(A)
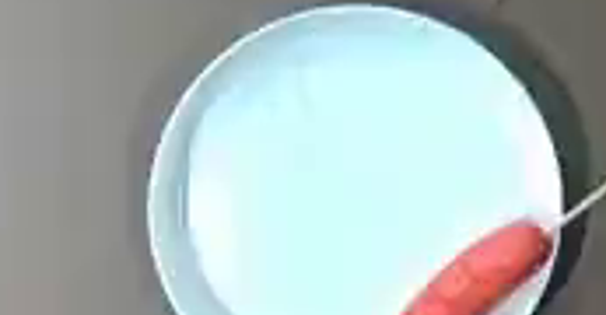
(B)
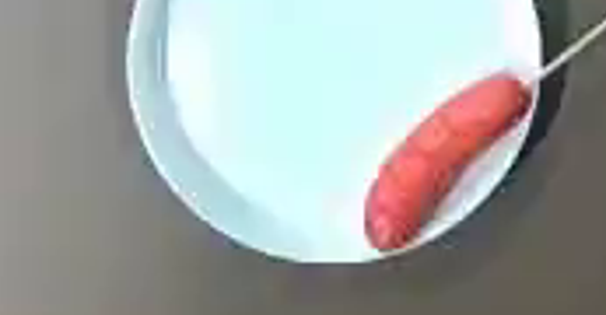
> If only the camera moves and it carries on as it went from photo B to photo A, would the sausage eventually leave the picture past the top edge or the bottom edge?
the bottom edge
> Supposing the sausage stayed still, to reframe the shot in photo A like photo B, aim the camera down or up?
down
